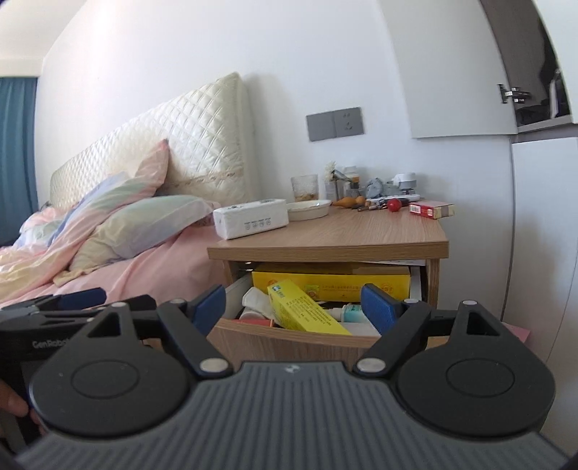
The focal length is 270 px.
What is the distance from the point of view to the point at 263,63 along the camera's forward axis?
2.629 feet

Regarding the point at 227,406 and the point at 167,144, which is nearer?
the point at 227,406

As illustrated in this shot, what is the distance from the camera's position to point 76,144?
1.326 m

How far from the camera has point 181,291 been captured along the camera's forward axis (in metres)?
0.489

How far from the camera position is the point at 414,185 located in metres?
0.680

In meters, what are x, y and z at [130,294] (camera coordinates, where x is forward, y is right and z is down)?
(0.391, -0.282, 0.123)

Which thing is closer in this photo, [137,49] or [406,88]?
[406,88]

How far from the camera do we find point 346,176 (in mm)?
732

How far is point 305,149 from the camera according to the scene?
0.826 m

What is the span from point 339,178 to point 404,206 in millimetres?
213

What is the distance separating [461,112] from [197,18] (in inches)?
41.83

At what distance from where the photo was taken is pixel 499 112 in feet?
1.823

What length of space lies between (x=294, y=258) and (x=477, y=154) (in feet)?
2.096

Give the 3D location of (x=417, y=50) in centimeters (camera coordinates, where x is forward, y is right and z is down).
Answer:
(60.4, 36.2, -50.4)

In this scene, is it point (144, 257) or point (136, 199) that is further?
point (136, 199)

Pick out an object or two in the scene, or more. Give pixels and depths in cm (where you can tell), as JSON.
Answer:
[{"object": "white tissue pack", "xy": [251, 218], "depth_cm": 51.2}, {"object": "red ball", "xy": [393, 205], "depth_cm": 54.9}, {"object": "red cigarette pack", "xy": [431, 210], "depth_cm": 43.1}, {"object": "glass", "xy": [304, 186]}]

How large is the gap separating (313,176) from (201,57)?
2.268 ft

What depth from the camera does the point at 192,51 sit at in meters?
0.877
